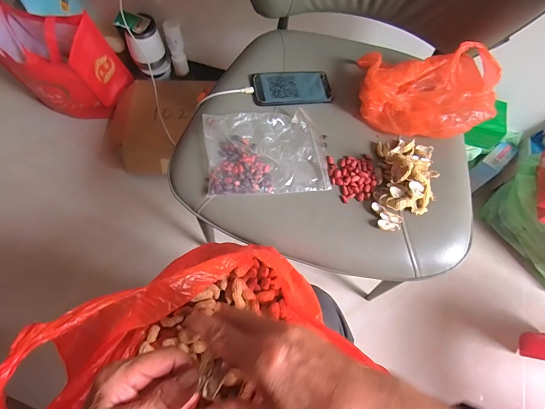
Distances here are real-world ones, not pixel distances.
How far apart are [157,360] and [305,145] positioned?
37.3cm

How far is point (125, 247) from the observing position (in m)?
0.936

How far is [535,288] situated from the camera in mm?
866

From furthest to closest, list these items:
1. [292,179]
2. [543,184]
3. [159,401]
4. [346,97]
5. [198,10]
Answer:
[198,10] → [543,184] → [346,97] → [292,179] → [159,401]

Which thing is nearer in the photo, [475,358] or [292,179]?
[292,179]

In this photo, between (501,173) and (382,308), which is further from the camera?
(501,173)

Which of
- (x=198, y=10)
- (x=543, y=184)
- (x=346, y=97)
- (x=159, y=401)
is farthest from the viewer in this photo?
(x=198, y=10)

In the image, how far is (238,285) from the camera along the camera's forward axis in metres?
0.393

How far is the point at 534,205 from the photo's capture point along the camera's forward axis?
737mm

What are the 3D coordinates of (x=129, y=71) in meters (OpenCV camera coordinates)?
(-0.456, -0.423, 1.025)

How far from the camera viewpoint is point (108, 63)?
94.3 centimetres

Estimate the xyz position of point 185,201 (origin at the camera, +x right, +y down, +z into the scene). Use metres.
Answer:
(-0.132, -0.005, 0.488)

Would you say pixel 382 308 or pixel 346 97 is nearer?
pixel 346 97

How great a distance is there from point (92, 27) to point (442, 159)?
0.909 meters

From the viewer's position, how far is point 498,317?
32.85 inches

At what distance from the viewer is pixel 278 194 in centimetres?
48.2

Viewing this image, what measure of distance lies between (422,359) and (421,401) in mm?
708

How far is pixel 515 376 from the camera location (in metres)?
0.797

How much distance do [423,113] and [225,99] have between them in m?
0.323

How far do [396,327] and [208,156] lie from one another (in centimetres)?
65.1

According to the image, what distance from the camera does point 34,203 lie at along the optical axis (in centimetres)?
116.9

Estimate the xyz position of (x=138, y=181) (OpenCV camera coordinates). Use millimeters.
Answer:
(-389, -67, 932)
